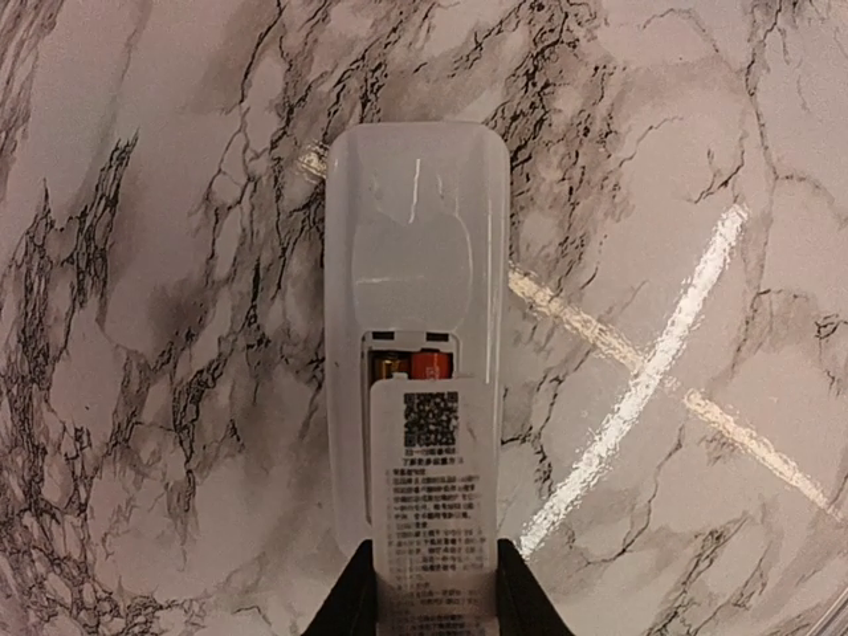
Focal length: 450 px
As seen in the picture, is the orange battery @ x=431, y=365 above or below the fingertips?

above

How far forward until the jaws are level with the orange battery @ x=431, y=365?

0.034 m

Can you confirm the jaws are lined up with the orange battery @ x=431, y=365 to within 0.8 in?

no

